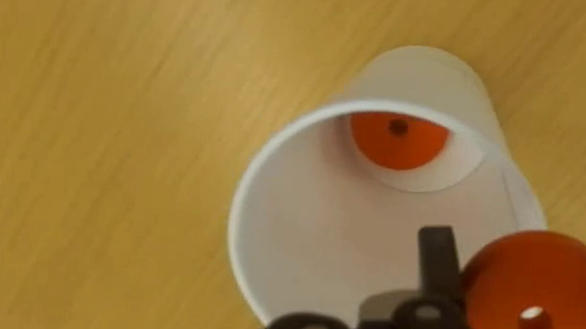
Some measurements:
Which is nearer to us in this shot, the point at <100, 235> or the point at <260, 36>?
1. the point at <260, 36> 2. the point at <100, 235>
Answer: 1
Which is nearer to us in this shot, the point at <554, 103> or the point at <314, 270>?
1. the point at <314, 270> 2. the point at <554, 103>
Answer: 1
Which is nearer to us in this shot, the point at <70, 20> or the point at <78, 281>?
1. the point at <70, 20> 2. the point at <78, 281>
Answer: 1
If I drew a straight line from the point at <418, 190> to the point at <314, 270>, how long would it be?
1. 12 cm 2. 8 cm
Answer: 2
What's the range from the camera to the point at <418, 190>?
1. 8 cm 2. 16 cm 3. 31 cm 4. 59 cm
Answer: 3
Estimate the true distance between the point at <554, 103> and the point at <78, 281>.
1. 12 cm 2. 23 cm 3. 6 cm
Answer: 2
what is distance between the point at <70, 20> and the point at <260, 36>
1. 12 cm 2. 5 cm 3. 8 cm
Answer: 3
